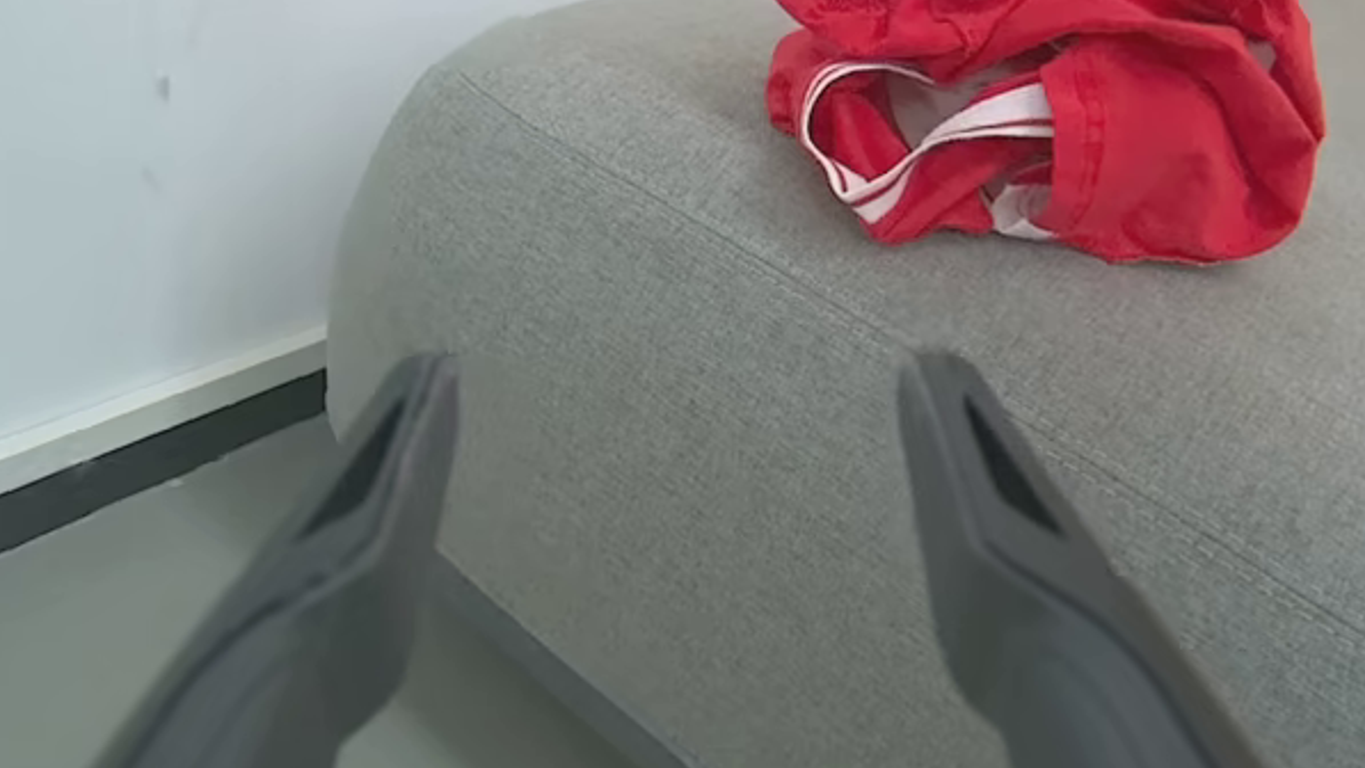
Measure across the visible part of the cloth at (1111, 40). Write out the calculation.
Real span ≈ 19.3 cm
Edge pixels: (791, 17), (1311, 55)
Span in the image = √((1311 − 791)² + (55 − 17)²) = 521 px
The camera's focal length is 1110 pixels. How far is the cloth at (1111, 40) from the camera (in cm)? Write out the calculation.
Depth = focal length × real span ÷ span in the image = 1110 × 19.3 ÷ 521 = 41.1 cm
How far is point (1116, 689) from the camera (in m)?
0.085
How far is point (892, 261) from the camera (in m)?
0.400
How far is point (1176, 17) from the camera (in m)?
0.404
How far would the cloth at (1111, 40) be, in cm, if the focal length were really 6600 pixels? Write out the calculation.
Depth = focal length × real span ÷ span in the image = 6600 × 19.3 ÷ 521 = 244.5 cm
